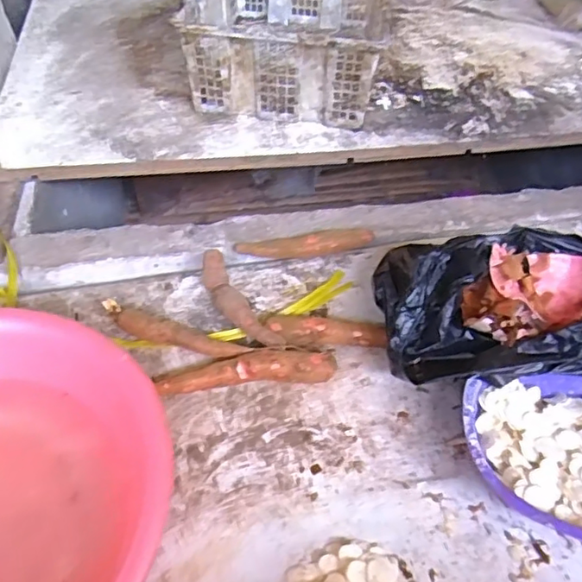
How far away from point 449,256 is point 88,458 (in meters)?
0.437

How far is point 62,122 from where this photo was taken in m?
0.988

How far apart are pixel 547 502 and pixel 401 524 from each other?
0.457ft

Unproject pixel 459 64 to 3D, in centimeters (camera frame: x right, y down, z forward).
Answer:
(34.9, -46.9, 119.8)

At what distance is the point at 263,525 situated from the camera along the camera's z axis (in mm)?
574

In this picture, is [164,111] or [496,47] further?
[496,47]

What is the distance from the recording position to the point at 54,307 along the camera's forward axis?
77.4cm

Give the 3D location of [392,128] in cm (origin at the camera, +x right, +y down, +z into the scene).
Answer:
(17.9, -28.8, 102.3)

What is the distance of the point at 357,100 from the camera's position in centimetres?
97.1

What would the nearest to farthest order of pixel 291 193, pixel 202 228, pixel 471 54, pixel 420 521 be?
pixel 420 521, pixel 202 228, pixel 471 54, pixel 291 193

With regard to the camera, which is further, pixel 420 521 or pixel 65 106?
pixel 65 106

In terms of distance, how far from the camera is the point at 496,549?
1.836ft

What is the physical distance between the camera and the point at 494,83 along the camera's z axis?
1149 millimetres

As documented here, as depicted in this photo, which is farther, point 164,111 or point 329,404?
point 164,111

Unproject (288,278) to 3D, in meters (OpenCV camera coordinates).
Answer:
(-0.003, -0.018, 0.818)

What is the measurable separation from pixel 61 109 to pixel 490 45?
89.8 centimetres

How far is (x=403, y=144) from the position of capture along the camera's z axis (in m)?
0.996

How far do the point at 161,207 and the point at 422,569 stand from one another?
1.393 metres

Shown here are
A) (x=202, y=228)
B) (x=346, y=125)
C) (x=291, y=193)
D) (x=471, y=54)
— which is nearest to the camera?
(x=202, y=228)

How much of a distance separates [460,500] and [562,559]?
0.103 meters

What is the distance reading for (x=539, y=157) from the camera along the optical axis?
1.643 m

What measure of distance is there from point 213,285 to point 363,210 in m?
0.280

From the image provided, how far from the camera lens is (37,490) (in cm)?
59.8
